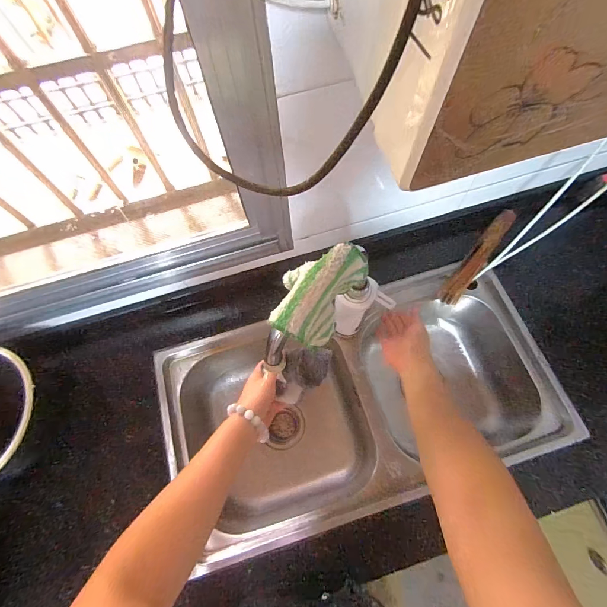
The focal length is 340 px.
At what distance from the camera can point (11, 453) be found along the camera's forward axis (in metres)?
0.529

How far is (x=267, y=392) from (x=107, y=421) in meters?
0.408

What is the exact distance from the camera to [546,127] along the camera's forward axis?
0.785 feet

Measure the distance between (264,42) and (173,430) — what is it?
2.072 ft

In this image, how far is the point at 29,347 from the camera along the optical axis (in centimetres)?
62.1

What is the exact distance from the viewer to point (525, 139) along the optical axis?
9.71 inches

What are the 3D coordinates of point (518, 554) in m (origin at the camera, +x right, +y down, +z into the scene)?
(0.192, 0.225, 0.307)

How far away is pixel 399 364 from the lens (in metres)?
0.542

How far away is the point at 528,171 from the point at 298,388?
626mm

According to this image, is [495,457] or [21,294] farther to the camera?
[21,294]

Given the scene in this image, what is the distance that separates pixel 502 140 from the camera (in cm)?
23.9

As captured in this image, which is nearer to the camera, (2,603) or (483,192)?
(2,603)

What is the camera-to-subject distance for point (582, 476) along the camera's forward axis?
61.5cm

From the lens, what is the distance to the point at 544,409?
657 millimetres

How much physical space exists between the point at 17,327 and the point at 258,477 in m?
0.686

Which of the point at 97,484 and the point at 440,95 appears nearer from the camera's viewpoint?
the point at 440,95

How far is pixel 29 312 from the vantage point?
24.55 inches

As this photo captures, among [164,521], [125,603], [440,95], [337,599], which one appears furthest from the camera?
[337,599]

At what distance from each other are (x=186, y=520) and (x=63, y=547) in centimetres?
43.3

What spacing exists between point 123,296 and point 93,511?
1.385 feet

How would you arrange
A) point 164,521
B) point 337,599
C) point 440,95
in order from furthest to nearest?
point 337,599
point 164,521
point 440,95

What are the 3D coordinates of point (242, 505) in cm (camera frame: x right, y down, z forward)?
(-12.0, 39.9, 67.6)

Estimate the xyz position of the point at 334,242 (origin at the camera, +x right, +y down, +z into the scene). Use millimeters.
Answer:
(64, -125, 704)
